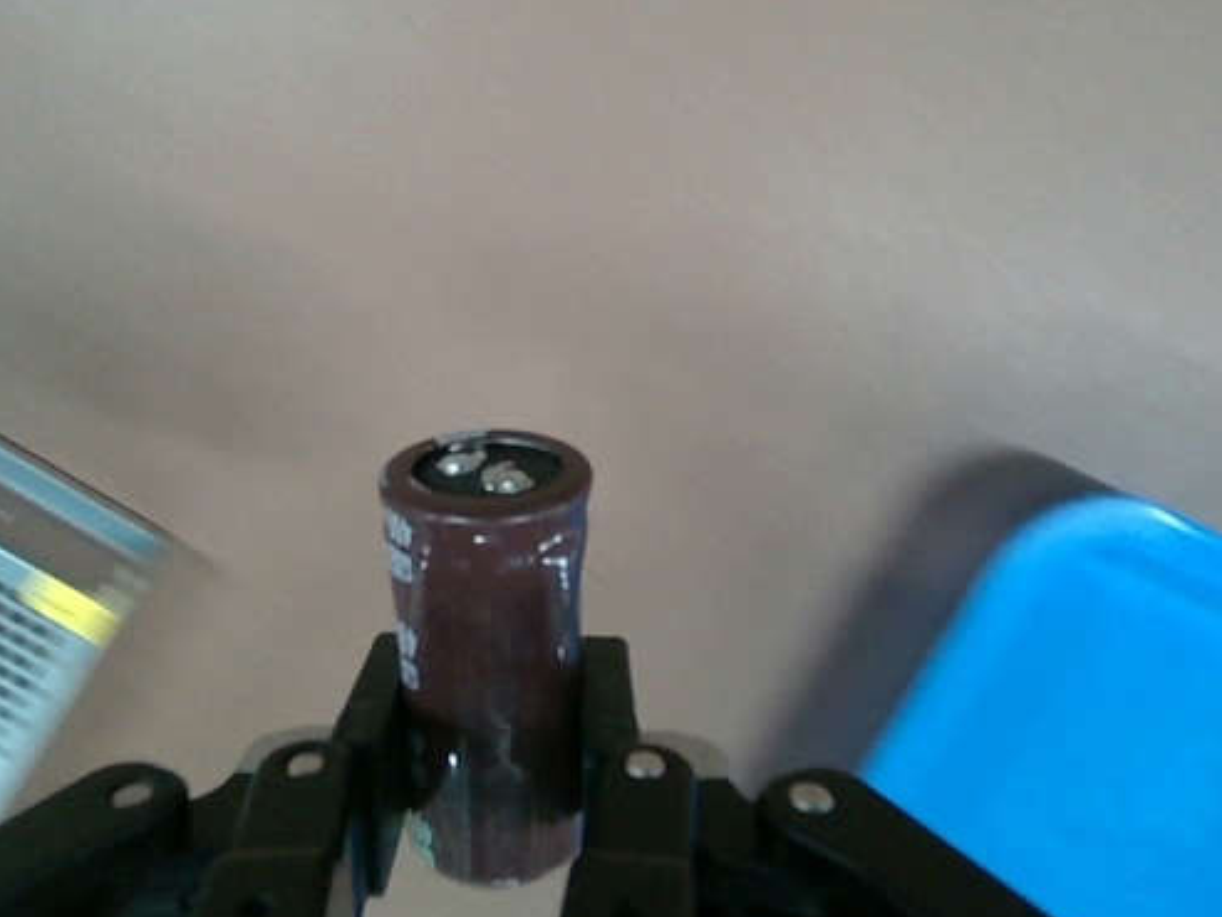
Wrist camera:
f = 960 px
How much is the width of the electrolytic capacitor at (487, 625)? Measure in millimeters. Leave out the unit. 26
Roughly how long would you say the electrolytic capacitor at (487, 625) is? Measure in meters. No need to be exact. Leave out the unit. 0.07
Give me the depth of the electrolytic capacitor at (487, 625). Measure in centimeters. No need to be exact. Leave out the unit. 13
